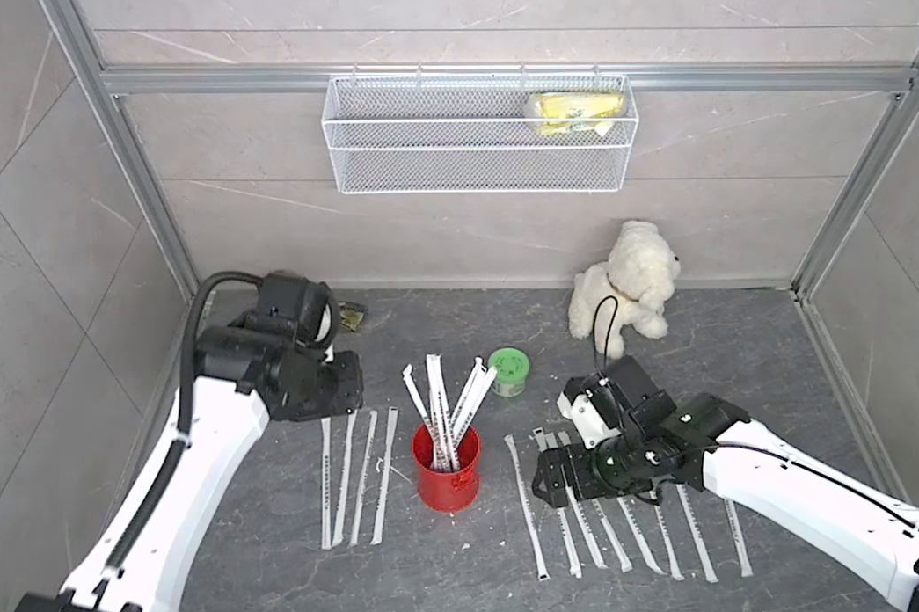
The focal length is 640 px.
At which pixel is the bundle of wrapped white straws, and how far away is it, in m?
(445, 423), 0.896 m
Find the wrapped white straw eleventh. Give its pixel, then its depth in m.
(353, 416), 1.039 m
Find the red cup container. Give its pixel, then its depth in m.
(449, 491), 0.887 m
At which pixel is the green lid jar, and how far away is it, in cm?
(512, 367), 105.0 cm
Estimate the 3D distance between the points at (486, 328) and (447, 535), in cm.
40.0
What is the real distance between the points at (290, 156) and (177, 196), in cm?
23.2
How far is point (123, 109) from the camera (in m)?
0.980
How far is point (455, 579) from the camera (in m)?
0.876
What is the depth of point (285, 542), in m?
0.917
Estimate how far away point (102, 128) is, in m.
0.971
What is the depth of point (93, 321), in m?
0.956
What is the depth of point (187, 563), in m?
0.457
